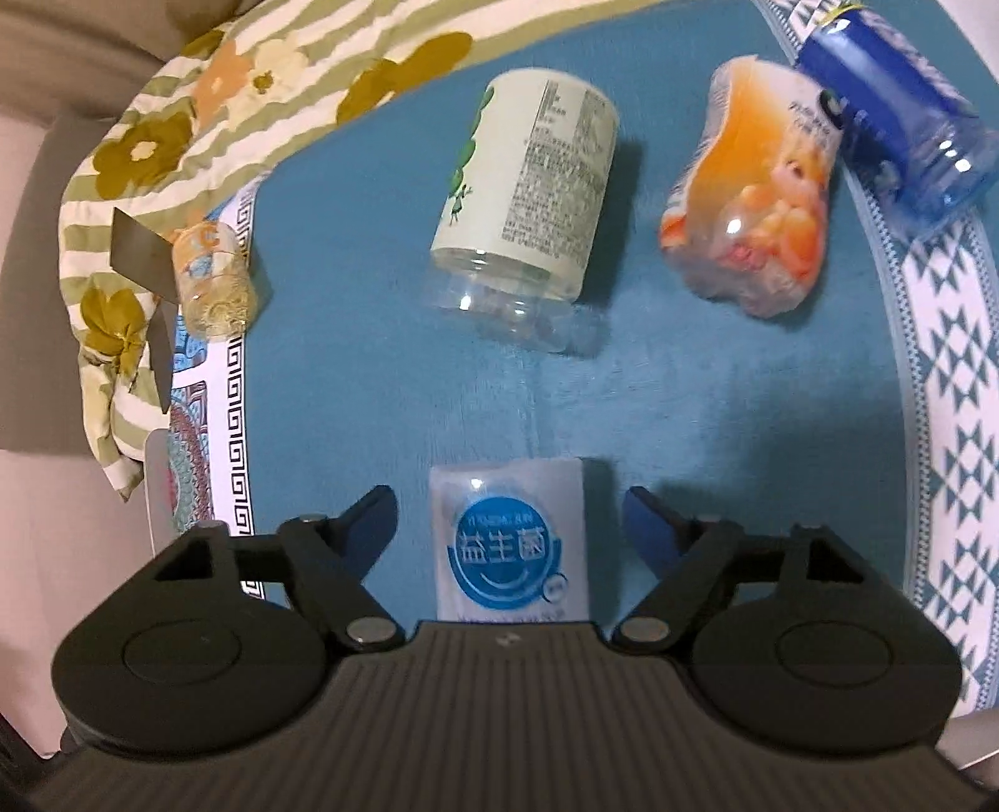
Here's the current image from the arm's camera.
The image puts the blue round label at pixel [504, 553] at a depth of 6 inches.
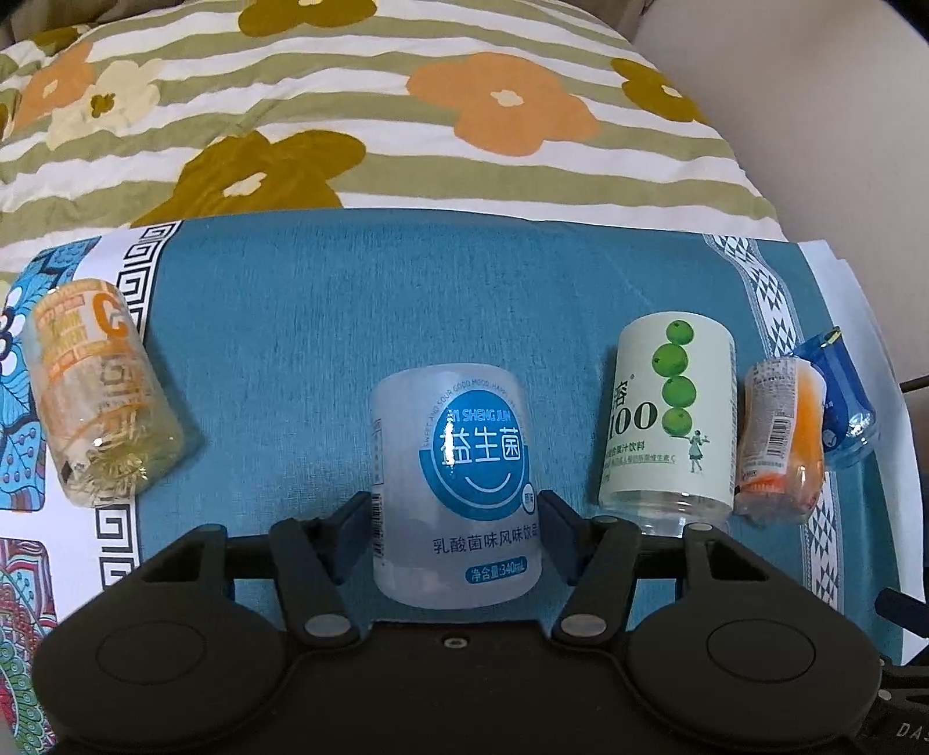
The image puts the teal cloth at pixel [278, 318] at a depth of 8 inches.
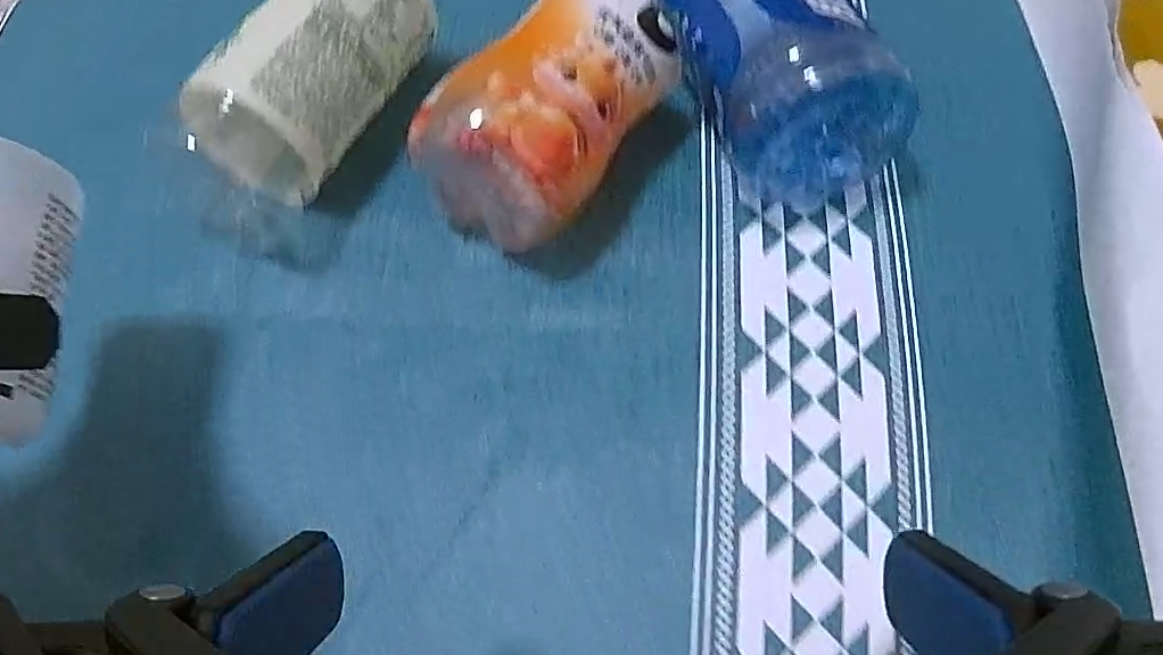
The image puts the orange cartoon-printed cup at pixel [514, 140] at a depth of 9 inches.
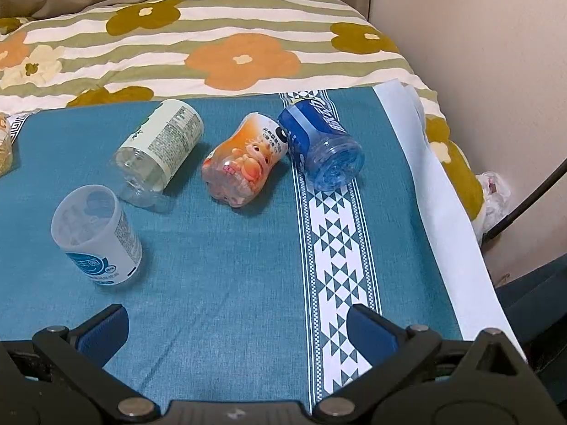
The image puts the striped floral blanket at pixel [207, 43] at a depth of 33 inches.
